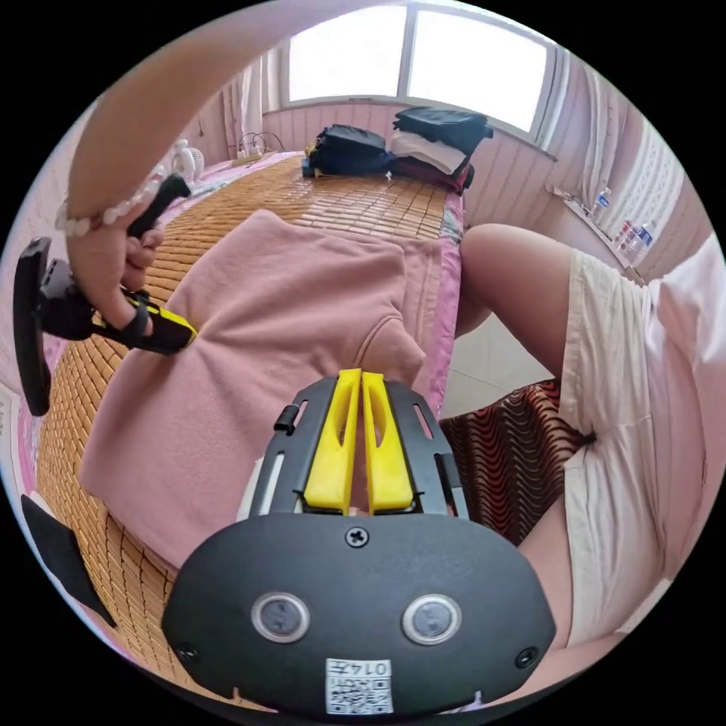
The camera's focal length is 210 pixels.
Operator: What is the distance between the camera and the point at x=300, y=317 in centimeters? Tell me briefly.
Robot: Approximately 29.3 centimeters.
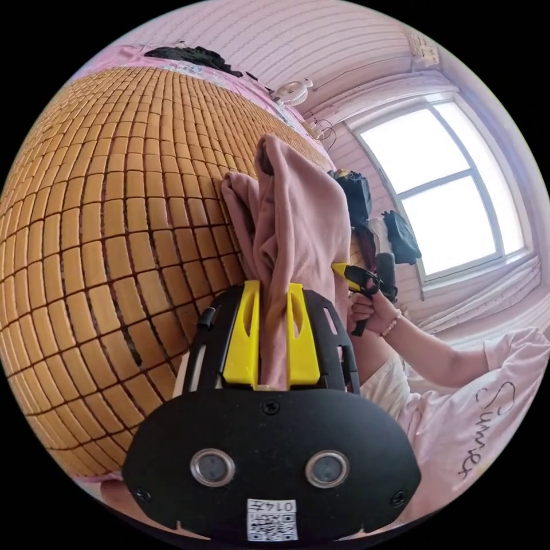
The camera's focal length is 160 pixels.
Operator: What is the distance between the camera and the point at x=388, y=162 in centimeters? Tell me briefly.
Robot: Approximately 170.8 centimeters.
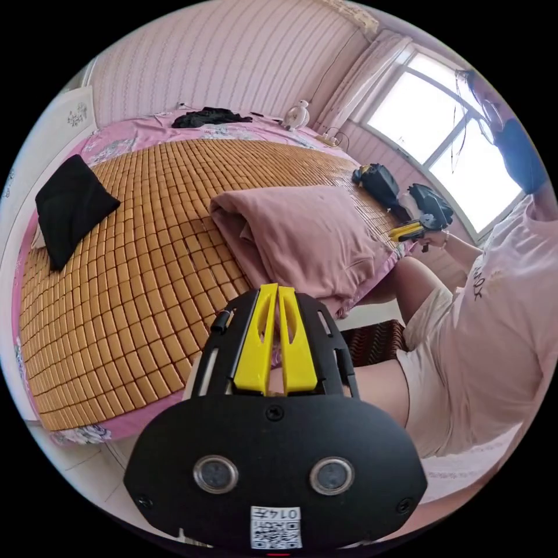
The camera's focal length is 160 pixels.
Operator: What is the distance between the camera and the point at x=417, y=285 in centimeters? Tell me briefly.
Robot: Approximately 58.3 centimeters.
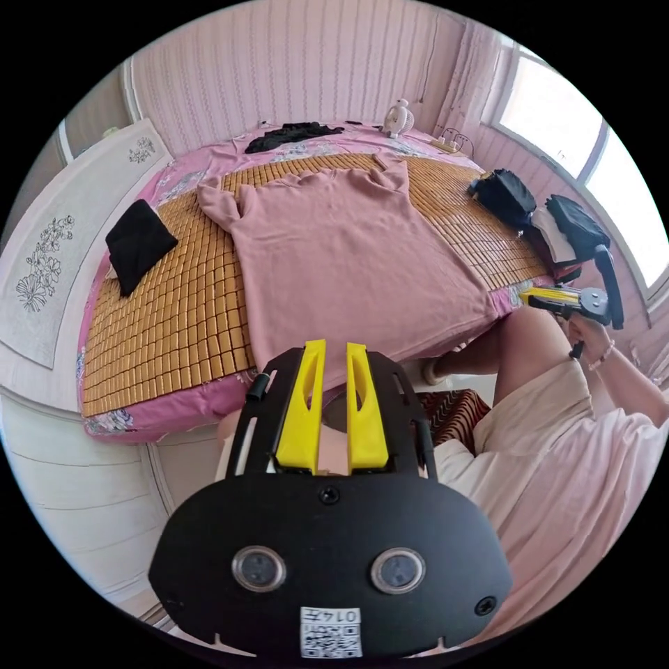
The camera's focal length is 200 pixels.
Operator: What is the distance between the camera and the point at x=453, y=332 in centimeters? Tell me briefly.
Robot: Approximately 46.7 centimeters.
